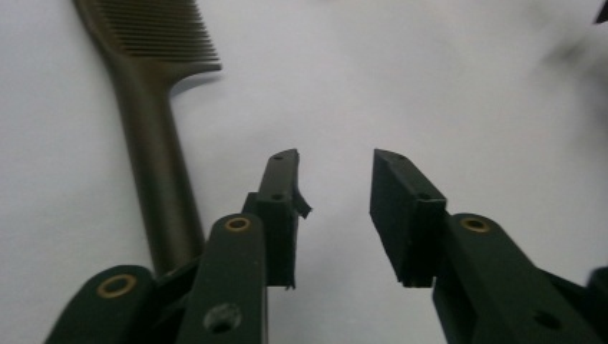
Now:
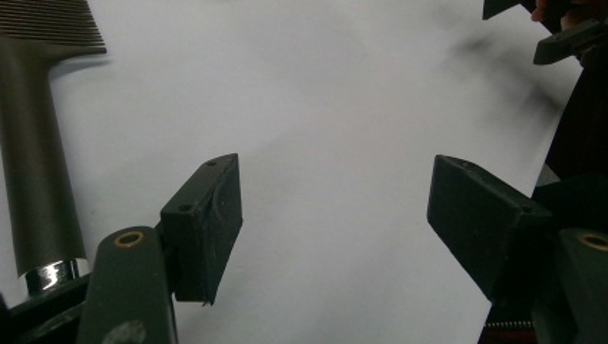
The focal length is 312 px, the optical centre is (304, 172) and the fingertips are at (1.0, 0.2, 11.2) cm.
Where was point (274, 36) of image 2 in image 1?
[377, 45]
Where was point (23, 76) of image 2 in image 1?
[146, 94]
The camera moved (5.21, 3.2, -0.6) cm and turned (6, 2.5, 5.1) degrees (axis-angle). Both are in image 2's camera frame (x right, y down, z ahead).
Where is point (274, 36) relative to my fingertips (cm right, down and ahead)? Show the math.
Same point in image 1: (377, 45)
Lens distortion: small
Corrected for the turn = (377, 45) rotated by (-6, -2.5, -5.1) degrees = (351, 77)
Shift in x = 351 - 274 = 77 px
Pixels from centre = 351 - 304 = 47 px
Depth = (focal length * move right - pixels from centre * move ahead) / shift = (312 * 5.21 - 47 * (-0.6)) / 77 = (1625.52 - (-28.2)) / 77 = 1653.72 / 77 = 21.5 cm
Right of the camera = (x - centre x) * depth / focal length = (274 - 304) * 21.5 / 312 = -2.1 cm
Down from the camera = (y - centre y) * depth / focal length = (36 - 172) * 21.5 / 312 = -9.4 cm
From the fingertips = (right, down, depth) - fingertips = (-2.1, -9.4, 21.5) - (1.0, 0.2, 11.2) = (-3.1, -9.6, 10.3) cm
Between the fingers? no
